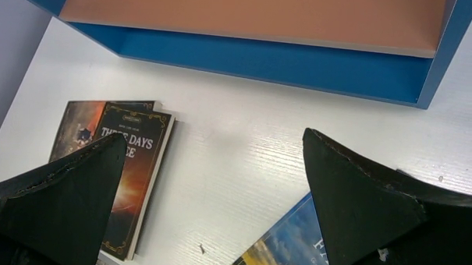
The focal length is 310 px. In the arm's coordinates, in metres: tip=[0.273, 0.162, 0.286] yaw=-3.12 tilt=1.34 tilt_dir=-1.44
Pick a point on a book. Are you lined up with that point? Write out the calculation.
Book: pixel (289, 255)
Where the gripper would land, going straight down: (315, 199)
Offset right in the image ≈ -0.035 m
Offset up in the image ≈ -0.059 m
Image right, in the arm's axes = (cos(yaw), sin(yaw)) = (cos(-3.12), sin(-3.12)) = (-1.000, -0.022)
Image up, in the arm's axes = (-sin(yaw), cos(yaw)) = (0.022, -1.000)
Move = offset right * image right + offset up * image up = -0.035 * (-1.000, -0.022) + (-0.059) * (0.022, -1.000) = (0.034, 0.060) m
Target = tip + move = (0.273, 0.162) + (0.034, 0.060) = (0.307, 0.222) m
Distance to move = sqrt(0.034^2 + 0.060^2) = 0.069 m
Lined up (within 0.02 m)? 0.069 >= 0.02, so no
